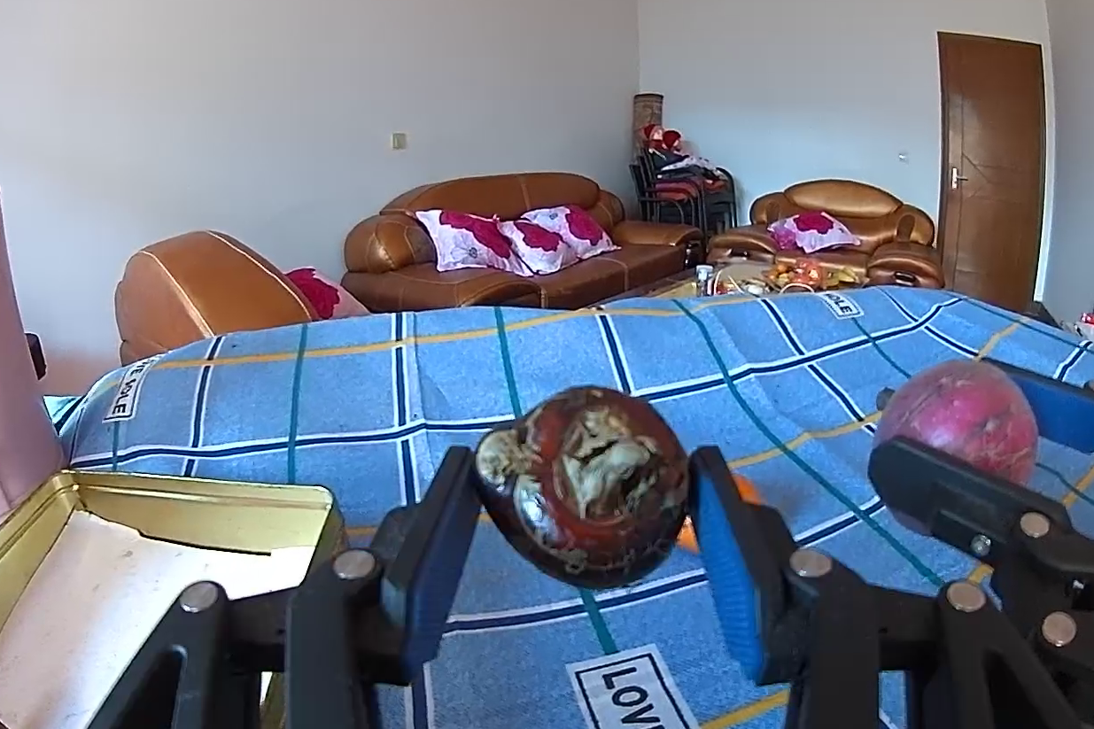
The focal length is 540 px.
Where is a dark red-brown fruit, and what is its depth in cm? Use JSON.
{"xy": [590, 505], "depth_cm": 9.5}
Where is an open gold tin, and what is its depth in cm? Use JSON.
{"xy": [198, 486], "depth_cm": 20.8}
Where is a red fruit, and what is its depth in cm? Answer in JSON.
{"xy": [963, 418], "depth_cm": 10.8}
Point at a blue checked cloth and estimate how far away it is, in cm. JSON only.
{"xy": [511, 373], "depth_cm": 37.4}
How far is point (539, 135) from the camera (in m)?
3.58
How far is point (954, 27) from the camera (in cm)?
292.3
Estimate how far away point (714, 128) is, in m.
4.20
